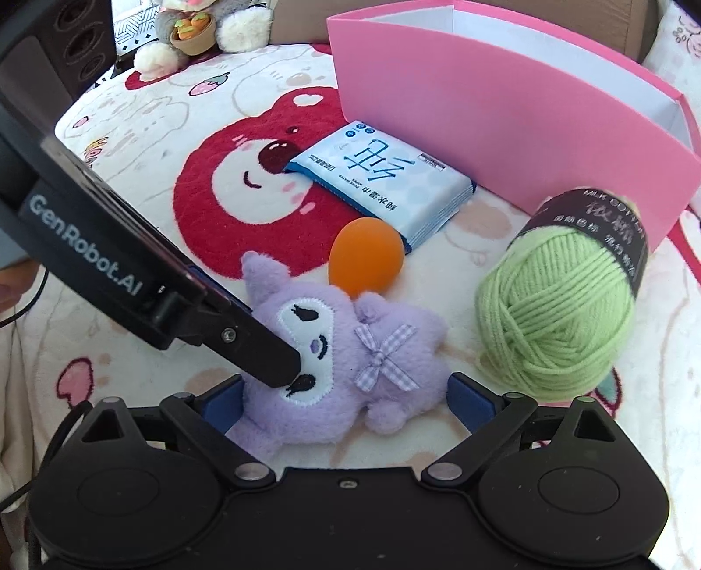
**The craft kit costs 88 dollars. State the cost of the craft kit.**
88 dollars.

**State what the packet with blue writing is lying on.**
The bear-print blanket.

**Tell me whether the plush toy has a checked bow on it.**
Yes, the plush toy has a checked bow on it.

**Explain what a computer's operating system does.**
It manages the computer's hardware and lets other programs run.

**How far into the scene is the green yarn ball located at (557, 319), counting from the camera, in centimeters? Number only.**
10.2

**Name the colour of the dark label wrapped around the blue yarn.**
Black, but the yarn is light green.

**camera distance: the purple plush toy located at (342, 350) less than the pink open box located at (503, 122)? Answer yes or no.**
yes

